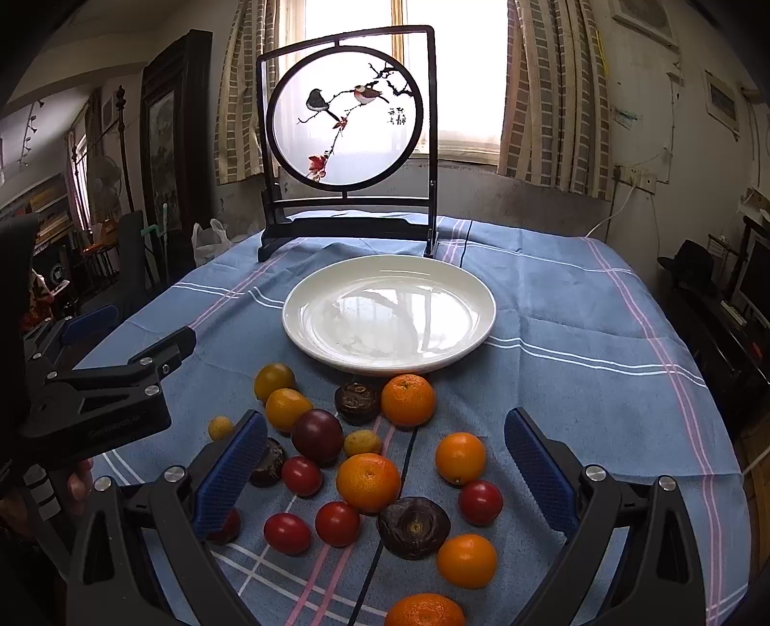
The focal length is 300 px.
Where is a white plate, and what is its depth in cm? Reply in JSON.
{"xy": [383, 314], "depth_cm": 37.6}
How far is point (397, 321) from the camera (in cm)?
36.2
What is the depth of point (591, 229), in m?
0.95
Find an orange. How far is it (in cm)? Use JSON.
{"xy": [466, 559], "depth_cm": 12.6}
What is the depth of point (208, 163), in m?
1.26
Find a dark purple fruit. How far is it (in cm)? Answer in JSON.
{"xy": [413, 527], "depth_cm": 15.3}
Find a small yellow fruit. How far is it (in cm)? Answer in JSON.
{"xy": [359, 442], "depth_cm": 20.8}
